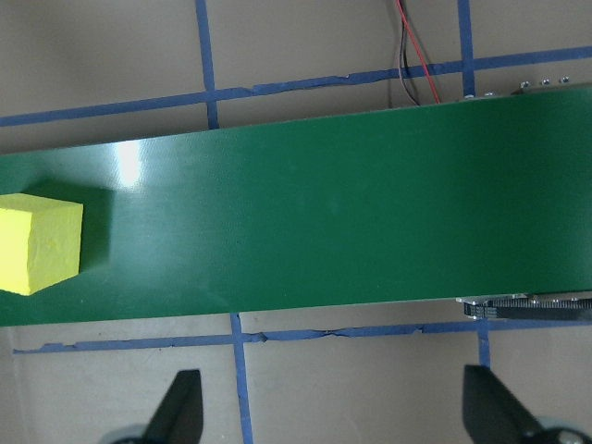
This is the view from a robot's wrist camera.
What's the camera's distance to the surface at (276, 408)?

approximately 43.9 centimeters

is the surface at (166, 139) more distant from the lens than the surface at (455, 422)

no

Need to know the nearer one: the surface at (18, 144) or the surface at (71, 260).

the surface at (71, 260)

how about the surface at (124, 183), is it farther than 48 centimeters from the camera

no

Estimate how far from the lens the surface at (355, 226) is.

approximately 33.8 centimeters

